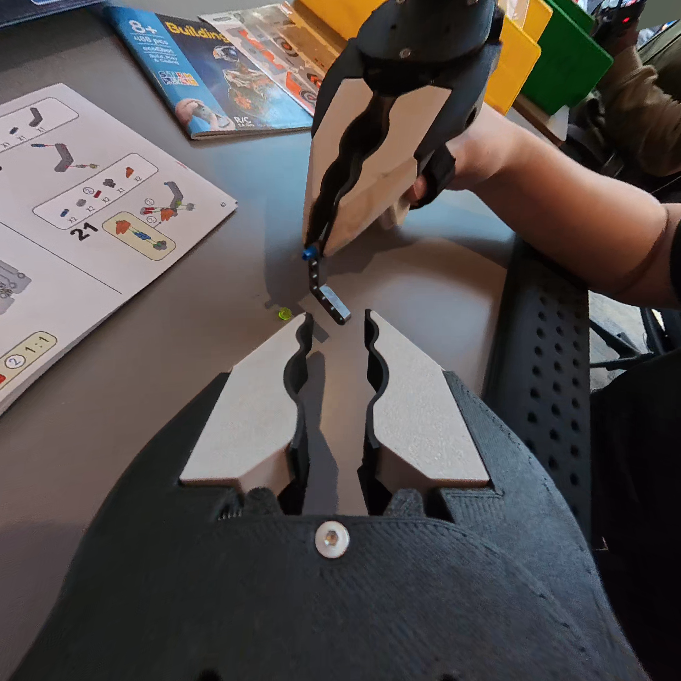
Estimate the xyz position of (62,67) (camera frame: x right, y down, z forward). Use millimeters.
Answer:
(-182, -179, 187)

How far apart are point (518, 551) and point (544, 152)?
0.320 metres

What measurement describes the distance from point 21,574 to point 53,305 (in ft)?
0.356

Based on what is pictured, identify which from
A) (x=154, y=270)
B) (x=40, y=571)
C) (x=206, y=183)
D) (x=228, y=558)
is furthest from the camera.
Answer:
(x=206, y=183)

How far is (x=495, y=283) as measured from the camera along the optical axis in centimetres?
29.4

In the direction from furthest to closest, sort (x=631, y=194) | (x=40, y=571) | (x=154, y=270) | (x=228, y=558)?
1. (x=631, y=194)
2. (x=154, y=270)
3. (x=40, y=571)
4. (x=228, y=558)

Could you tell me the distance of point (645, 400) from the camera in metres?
0.242

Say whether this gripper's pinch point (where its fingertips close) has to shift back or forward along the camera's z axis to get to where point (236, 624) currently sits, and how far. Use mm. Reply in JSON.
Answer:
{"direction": "back", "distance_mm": 112}

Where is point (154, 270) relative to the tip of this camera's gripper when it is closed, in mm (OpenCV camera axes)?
(-105, -26, 10)

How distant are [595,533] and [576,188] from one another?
0.949ft

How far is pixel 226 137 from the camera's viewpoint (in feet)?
0.726

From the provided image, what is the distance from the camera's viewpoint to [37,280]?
0.446 ft

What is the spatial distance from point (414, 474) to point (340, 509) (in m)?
0.115

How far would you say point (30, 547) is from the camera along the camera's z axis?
0.110 meters

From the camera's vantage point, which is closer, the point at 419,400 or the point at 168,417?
the point at 419,400

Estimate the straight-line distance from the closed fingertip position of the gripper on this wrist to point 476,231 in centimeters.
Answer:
24.4

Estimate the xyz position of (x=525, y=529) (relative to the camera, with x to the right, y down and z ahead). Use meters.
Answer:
(0.035, 0.036, 0.055)

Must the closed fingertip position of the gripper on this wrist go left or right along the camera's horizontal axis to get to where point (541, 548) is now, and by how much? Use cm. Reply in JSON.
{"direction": "right", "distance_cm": 3.7}

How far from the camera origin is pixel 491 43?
5.79 inches

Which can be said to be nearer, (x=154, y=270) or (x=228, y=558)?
(x=228, y=558)

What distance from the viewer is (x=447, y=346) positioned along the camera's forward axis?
9.23 inches

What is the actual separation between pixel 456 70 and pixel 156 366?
0.712 feet

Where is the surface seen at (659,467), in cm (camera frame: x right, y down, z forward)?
(23.4, 9.3, 21.0)

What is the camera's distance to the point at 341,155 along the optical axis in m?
0.153

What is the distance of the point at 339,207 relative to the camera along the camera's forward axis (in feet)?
0.474

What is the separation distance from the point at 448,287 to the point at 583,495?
0.606ft

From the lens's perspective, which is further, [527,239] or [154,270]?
[527,239]
